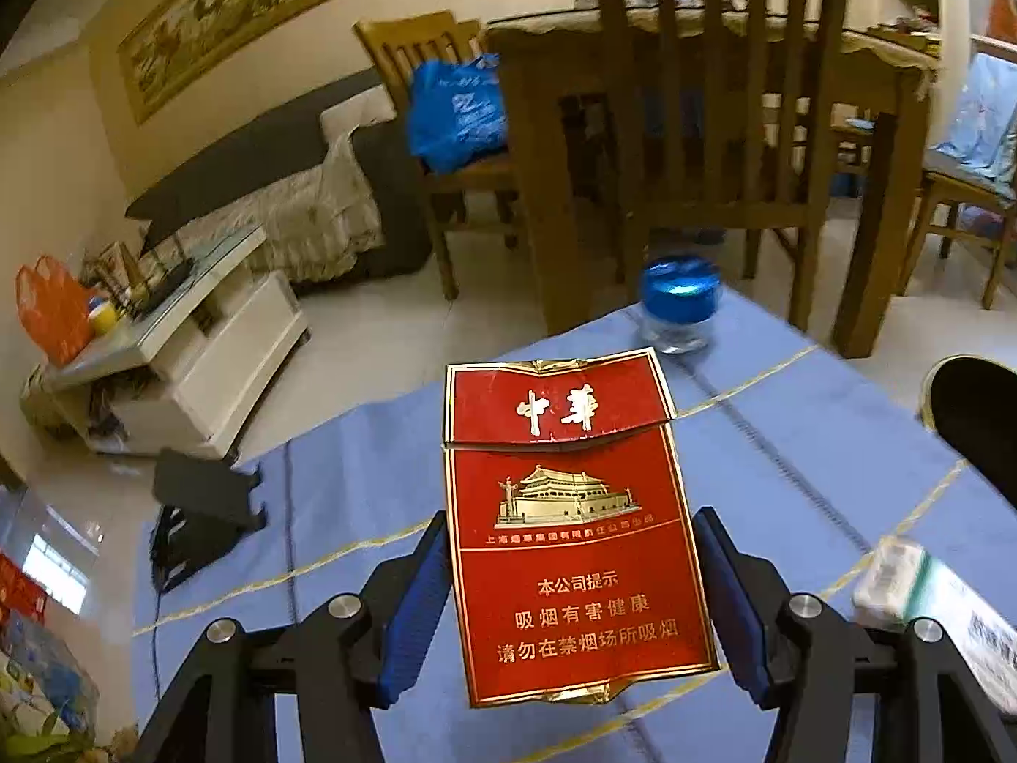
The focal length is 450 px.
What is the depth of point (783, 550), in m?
0.225
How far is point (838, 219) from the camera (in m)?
1.543
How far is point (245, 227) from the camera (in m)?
1.071
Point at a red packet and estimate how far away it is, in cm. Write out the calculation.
Position in the image: (579, 586)
Edges: (451, 544), (687, 512)
Size in pixels = √((687 − 451)² + (544 − 512)²) = 238 px
Actual size ≈ 5.8 cm
Distance = focal length × actual size / size in pixels = 450 × 5.8 / 238 = 11.0 cm
